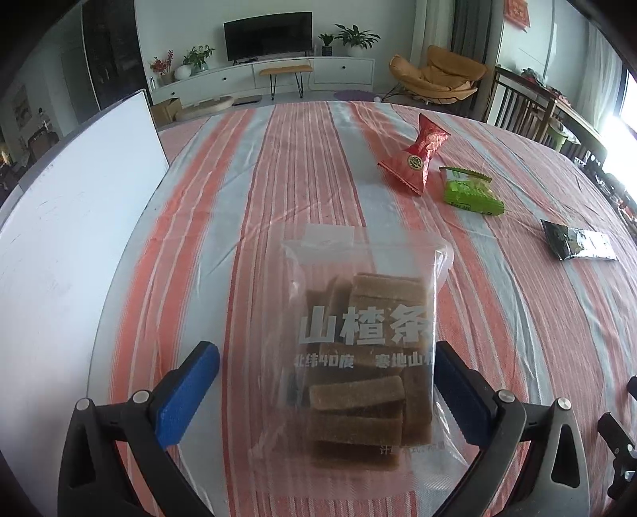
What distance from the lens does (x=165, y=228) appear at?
0.164 meters

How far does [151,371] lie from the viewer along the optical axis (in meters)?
0.103

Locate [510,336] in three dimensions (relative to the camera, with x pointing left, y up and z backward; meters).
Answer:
(-0.117, -0.039, -0.114)

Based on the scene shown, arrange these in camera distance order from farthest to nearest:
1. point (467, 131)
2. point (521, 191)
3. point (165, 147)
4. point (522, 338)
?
1. point (467, 131)
2. point (165, 147)
3. point (521, 191)
4. point (522, 338)

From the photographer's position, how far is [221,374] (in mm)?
106

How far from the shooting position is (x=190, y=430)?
8.8 centimetres

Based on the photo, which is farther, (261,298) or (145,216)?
(145,216)

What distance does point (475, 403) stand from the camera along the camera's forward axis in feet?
0.204

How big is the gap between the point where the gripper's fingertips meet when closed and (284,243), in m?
0.062

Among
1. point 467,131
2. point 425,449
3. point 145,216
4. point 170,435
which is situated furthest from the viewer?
point 467,131

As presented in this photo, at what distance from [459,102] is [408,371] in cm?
253.9

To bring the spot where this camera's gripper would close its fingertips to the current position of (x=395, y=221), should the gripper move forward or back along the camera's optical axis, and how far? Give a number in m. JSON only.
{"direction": "forward", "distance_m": 0.035}

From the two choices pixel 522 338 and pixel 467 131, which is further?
pixel 467 131

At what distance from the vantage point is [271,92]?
6.239ft

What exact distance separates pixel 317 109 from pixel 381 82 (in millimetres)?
2412

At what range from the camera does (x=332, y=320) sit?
0.330 ft

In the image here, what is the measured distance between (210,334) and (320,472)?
88 millimetres

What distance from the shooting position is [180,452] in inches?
3.18

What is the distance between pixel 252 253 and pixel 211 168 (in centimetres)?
13.1

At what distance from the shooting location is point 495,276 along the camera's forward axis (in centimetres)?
13.9

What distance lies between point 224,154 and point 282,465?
10.71 inches

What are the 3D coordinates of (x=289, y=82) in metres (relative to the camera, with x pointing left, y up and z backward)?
(0.319, 1.869, -1.853)

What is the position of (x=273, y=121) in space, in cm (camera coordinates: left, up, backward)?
(6.4, 20.1, -27.6)

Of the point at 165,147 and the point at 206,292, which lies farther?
the point at 165,147

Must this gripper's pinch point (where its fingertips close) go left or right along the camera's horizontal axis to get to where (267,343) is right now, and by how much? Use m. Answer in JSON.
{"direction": "left", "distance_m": 0.027}

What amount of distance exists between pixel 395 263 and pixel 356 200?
7.9cm

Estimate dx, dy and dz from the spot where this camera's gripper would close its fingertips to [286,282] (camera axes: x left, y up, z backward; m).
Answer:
(0.020, 0.030, -0.007)
